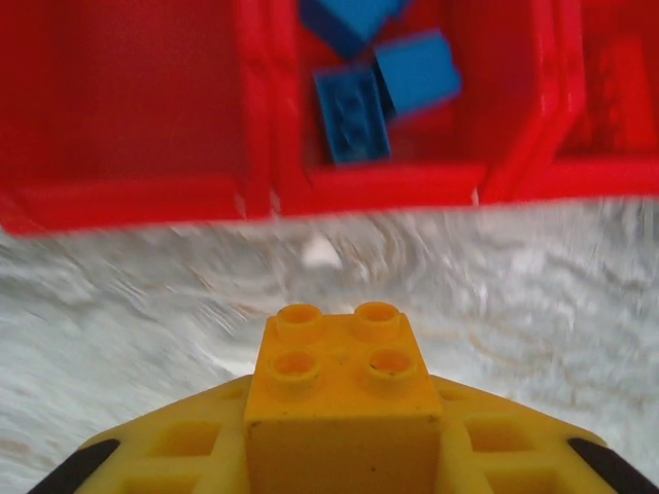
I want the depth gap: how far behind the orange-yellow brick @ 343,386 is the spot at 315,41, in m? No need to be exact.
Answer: ~0.16 m
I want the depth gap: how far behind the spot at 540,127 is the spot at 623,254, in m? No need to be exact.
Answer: ~0.09 m
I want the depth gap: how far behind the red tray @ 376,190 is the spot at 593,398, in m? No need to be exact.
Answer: ~0.07 m
